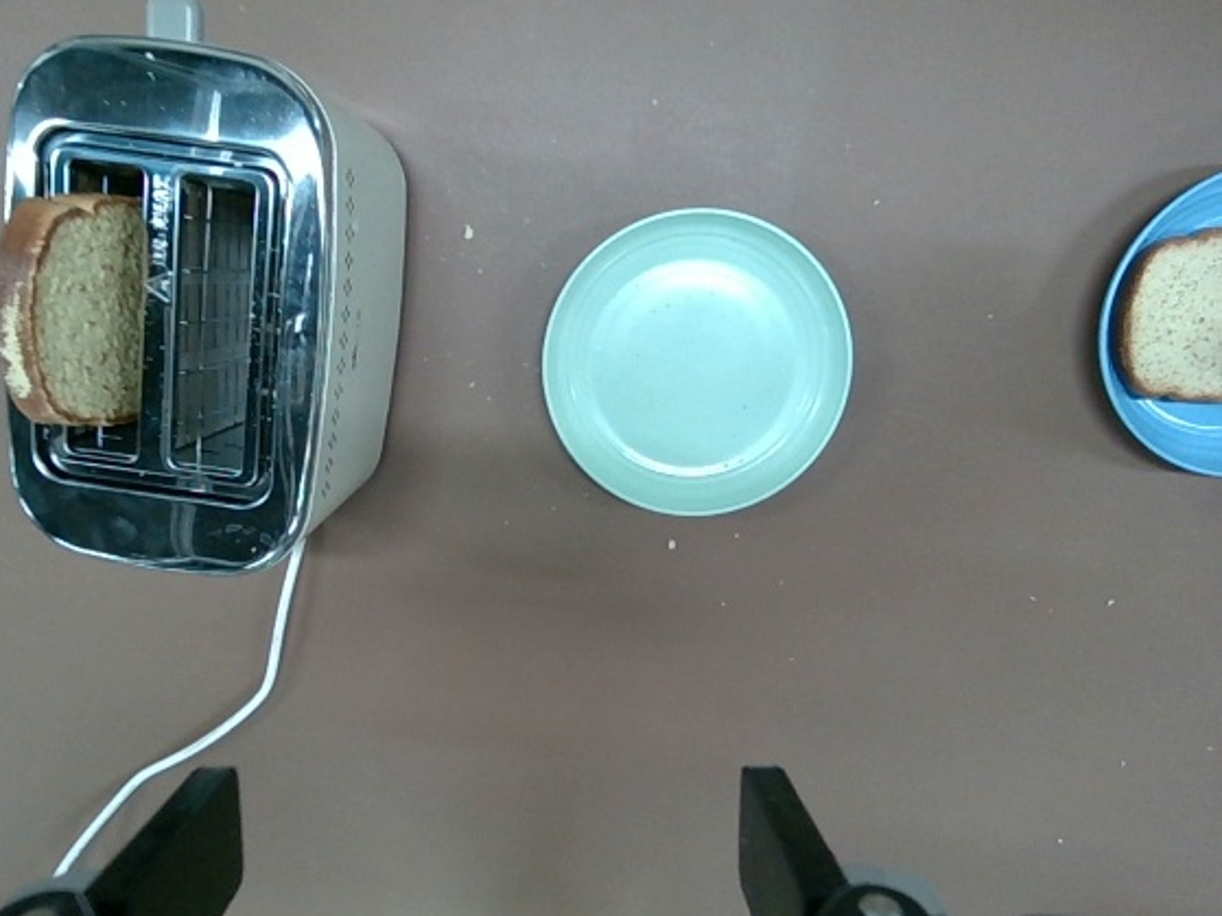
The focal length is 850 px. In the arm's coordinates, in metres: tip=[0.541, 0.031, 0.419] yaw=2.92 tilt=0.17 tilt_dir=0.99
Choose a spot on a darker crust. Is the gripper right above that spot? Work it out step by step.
Darker crust: at (38, 219)
Going straight down, the gripper lands at: (568, 408)
Offset right in the image ≈ -0.214 m
Offset up in the image ≈ 0.119 m
Image right, in the arm's axes = (cos(yaw), sin(yaw)) = (cos(2.92), sin(2.92)) = (-0.976, 0.220)
Image up, in the arm's axes = (-sin(yaw), cos(yaw)) = (-0.220, -0.976)
Move = offset right × image right + offset up × image up = -0.214 × (-0.976, 0.220) + 0.119 × (-0.220, -0.976) = (0.183, -0.163) m
New position = tip + move = (0.541, 0.031) + (0.183, -0.163) = (0.724, -0.132) m
Length of the move = √(0.183² + (-0.163)²) = 0.245 m
Lined up (within 0.02 m)? 0.245 ≥ 0.02, so no
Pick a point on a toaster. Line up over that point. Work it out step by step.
Toaster: at (269, 193)
Going straight down, the gripper lands at: (568, 408)
Offset right in the image ≈ -0.127 m
Offset up in the image ≈ 0.129 m
Image right, in the arm's axes = (cos(yaw), sin(yaw)) = (cos(2.92), sin(2.92)) = (-0.976, 0.220)
Image up, in the arm's axes = (-sin(yaw), cos(yaw)) = (-0.220, -0.976)
Move = offset right × image right + offset up × image up = -0.127 × (-0.976, 0.220) + 0.129 × (-0.220, -0.976) = (0.096, -0.154) m
New position = tip + move = (0.541, 0.031) + (0.096, -0.154) = (0.637, -0.123) m
Length of the move = √(0.096² + (-0.154)²) = 0.181 m
Lined up before the move (within 0.02 m)? 0.181 ≥ 0.02, so no
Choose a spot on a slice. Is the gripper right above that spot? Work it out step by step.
Slice: at (71, 259)
Going straight down, the gripper lands at: (568, 408)
Offset right in the image ≈ -0.210 m
Offset up in the image ≈ 0.102 m
Image right, in the arm's axes = (cos(yaw), sin(yaw)) = (cos(2.92), sin(2.92)) = (-0.976, 0.220)
Image up, in the arm's axes = (-sin(yaw), cos(yaw)) = (-0.220, -0.976)
Move = offset right × image right + offset up × image up = -0.210 × (-0.976, 0.220) + 0.102 × (-0.220, -0.976) = (0.183, -0.146) m
New position = tip + move = (0.541, 0.031) + (0.183, -0.146) = (0.724, -0.115) m
Length of the move = √(0.183² + (-0.146)²) = 0.234 m
Lined up (within 0.02 m)? 0.234 ≥ 0.02, so no
